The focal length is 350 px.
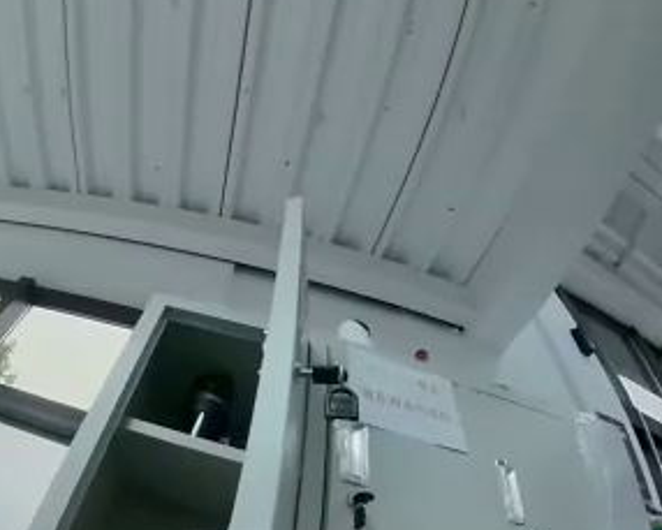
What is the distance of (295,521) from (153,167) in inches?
61.67

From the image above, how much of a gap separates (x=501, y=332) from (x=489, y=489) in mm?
1326

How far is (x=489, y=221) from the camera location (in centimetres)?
172.2

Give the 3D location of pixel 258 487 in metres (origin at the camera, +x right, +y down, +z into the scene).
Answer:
(-0.028, 0.107, 0.147)

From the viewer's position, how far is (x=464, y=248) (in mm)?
1792

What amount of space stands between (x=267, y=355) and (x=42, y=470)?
3.636ft

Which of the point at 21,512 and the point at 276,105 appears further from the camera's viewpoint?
the point at 276,105

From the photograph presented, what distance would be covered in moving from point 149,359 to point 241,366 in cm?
19.1

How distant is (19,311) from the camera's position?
1.23 m

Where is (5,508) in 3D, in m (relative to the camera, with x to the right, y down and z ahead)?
(-0.909, 0.696, 0.544)

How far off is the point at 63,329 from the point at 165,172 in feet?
2.93

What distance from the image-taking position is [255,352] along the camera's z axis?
0.61m

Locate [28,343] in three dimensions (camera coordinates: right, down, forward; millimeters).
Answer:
(-1315, 288, 1135)

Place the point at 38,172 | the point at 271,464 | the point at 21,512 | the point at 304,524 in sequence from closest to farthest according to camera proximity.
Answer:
the point at 271,464
the point at 304,524
the point at 21,512
the point at 38,172

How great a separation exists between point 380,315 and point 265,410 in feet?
4.89

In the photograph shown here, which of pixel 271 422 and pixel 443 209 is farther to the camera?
pixel 443 209

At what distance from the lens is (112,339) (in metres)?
1.34

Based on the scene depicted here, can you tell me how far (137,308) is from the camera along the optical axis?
1.53 metres

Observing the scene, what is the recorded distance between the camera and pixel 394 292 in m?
1.68

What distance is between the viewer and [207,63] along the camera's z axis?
4.296 feet

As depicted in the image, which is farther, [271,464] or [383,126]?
[383,126]

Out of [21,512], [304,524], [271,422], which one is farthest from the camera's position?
[21,512]

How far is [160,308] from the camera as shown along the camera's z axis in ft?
1.79
